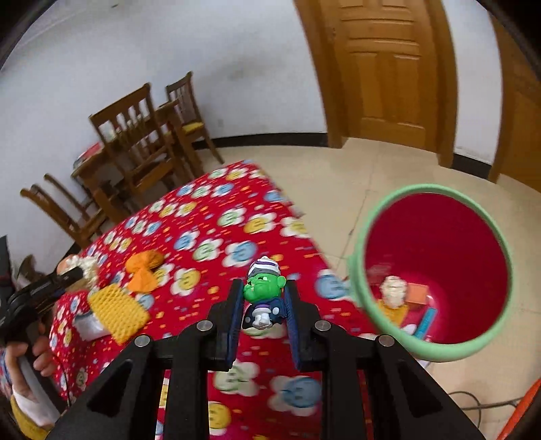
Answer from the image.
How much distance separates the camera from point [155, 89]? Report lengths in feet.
6.4

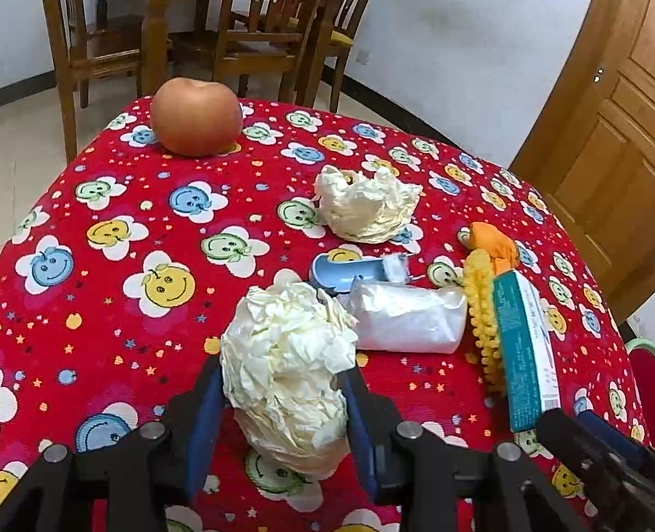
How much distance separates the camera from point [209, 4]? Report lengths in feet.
5.5

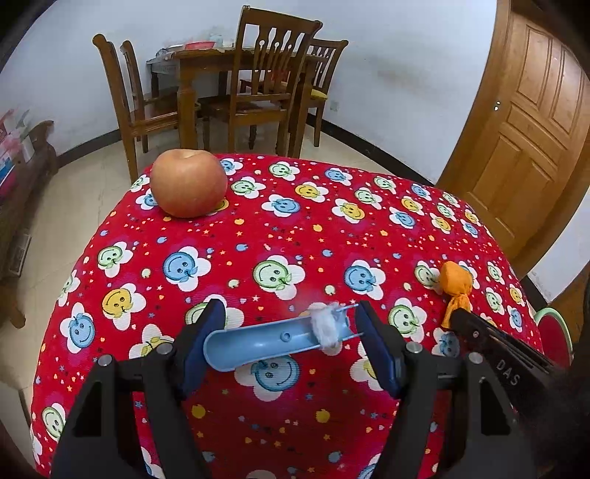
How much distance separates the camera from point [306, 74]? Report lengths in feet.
3.4

